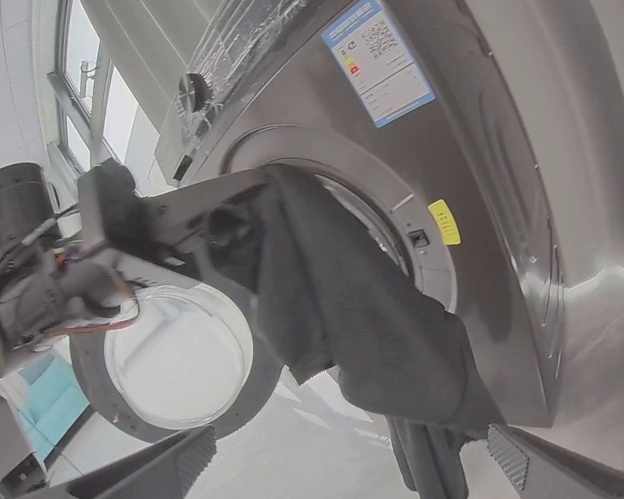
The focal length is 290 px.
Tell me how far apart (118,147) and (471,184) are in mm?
2853

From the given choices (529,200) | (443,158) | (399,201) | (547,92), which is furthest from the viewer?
(547,92)

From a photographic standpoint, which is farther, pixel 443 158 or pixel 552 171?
pixel 552 171

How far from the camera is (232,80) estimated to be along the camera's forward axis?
0.34 m

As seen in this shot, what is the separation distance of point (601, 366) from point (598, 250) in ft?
1.04

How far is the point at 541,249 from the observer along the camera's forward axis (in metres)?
0.40

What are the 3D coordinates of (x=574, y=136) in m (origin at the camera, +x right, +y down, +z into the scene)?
(0.556, -0.266, 0.468)

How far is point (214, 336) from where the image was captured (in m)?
0.59

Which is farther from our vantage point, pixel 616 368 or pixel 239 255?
pixel 616 368

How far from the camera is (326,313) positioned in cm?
16.2

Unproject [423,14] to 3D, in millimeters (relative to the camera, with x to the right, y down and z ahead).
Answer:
(102, -240, 238)

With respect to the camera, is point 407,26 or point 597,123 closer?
point 407,26

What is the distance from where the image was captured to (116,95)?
1.84 meters

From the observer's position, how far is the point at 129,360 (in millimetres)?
506

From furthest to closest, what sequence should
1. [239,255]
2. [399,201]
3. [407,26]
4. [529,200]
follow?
[529,200] > [399,201] > [407,26] > [239,255]

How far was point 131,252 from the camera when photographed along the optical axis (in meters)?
0.14

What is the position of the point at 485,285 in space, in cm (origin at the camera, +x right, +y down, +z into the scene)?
(20.4, 4.0, 30.7)

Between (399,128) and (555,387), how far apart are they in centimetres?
53.6

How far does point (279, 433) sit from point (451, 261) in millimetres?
831

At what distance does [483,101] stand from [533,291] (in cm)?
25.3

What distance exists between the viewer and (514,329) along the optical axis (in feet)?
1.03

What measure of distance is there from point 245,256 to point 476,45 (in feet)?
1.63

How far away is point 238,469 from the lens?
80.1 cm
